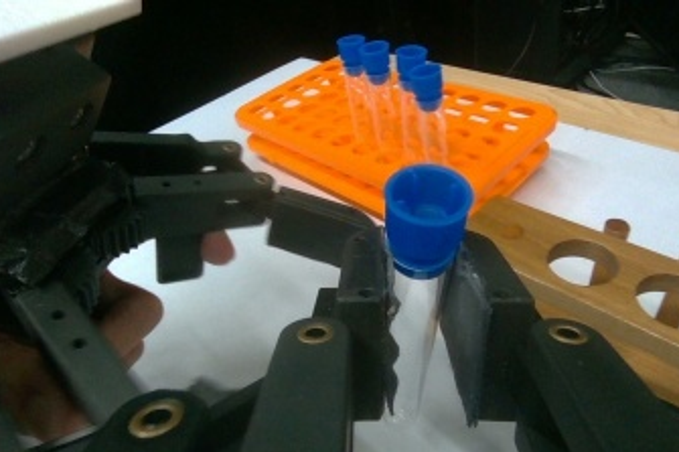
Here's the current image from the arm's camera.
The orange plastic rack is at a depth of 35.6 centimeters.
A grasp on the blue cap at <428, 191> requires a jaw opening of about 1.3 centimeters.
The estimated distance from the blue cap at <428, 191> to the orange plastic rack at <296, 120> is 30.5 centimeters.
